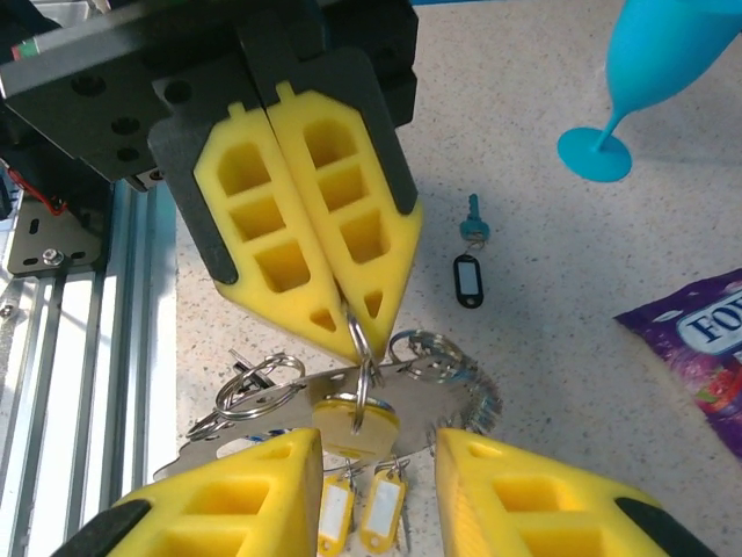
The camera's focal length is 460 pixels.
- What's the sideways direction that gets the gripper clear of the black tag near x=467, y=275?
A. left
B. right
- A
- Is the gripper on the left-hand side of the small blue key?
A. Yes
B. No
- A
- Would the fingertips overshoot the level of the black tag near x=467, y=275 were the gripper moved 0.2 m forward along its axis?
A. Yes
B. No
- B
- The small blue key doesn't move. Which direction in the frame, up or down, does the yellow tag near x=379, y=522 have to travel to reach it?
A. up
B. down
- A
- What 3D move in camera directions (left/right, up/down, forward/back) takes the black tag near x=467, y=275 to the position of the yellow tag near x=379, y=522?
A. left: 0.074 m / up: 0.155 m / back: 0.094 m
B. right: 0.074 m / up: 0.155 m / back: 0.094 m
C. right: 0.074 m / down: 0.155 m / back: 0.094 m
D. left: 0.074 m / down: 0.155 m / back: 0.094 m
- D
